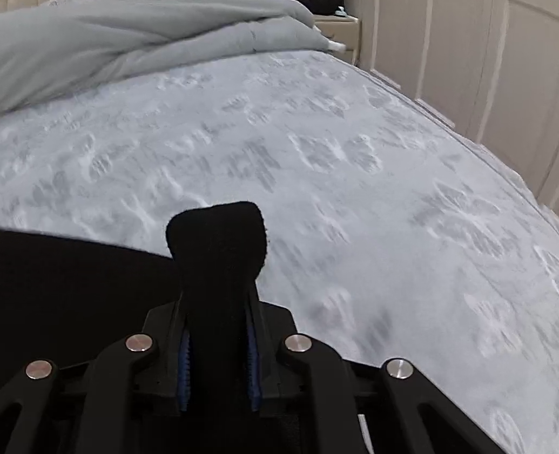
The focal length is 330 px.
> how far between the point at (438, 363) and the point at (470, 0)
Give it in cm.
125.4 centimeters
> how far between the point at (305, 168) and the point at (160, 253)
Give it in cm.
21.6 centimeters
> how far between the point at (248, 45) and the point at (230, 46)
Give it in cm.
4.9 centimeters
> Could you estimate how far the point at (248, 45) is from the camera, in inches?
32.1 inches
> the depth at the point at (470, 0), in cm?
86.2 centimeters
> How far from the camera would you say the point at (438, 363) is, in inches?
9.4 inches
